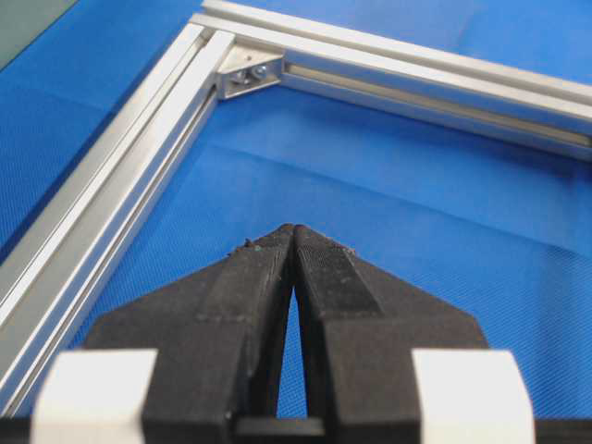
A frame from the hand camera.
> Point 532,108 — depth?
30.9 centimetres
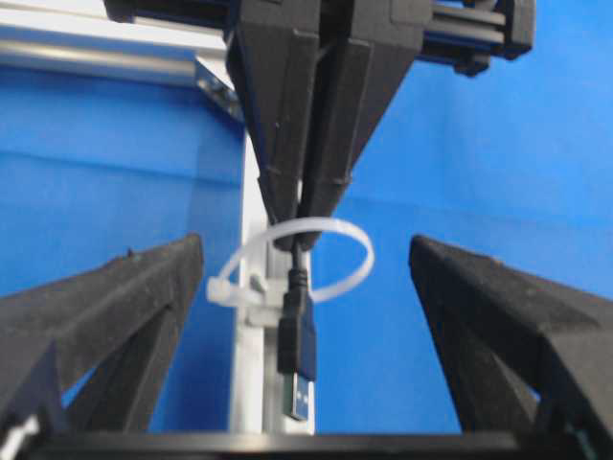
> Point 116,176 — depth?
29.8 centimetres
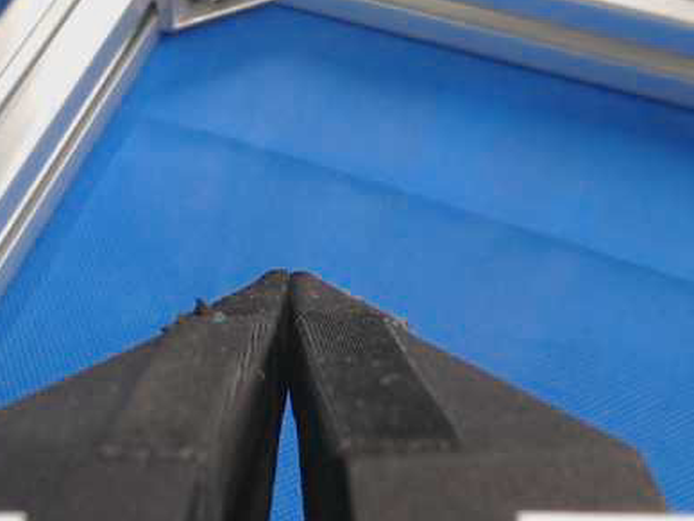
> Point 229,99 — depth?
31.9 centimetres
